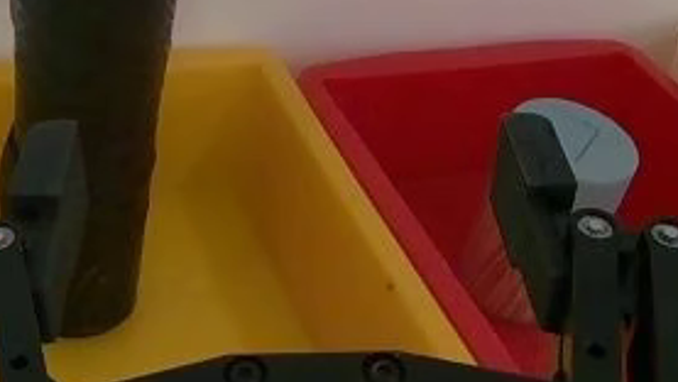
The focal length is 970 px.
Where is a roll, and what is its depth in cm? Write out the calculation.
Pixel: (96, 96)
Endpoints: (16, 92), (157, 112)
Apparent size = √((157 - 16)² + (112 - 92)²) = 142 px
True size ≈ 4.6 cm
Distance from the camera = focal length × true size / apparent size = 970 × 4.6 / 142 = 31.4 cm
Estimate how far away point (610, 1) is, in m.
0.470
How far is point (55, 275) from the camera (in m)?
0.154
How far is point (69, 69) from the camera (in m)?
0.296
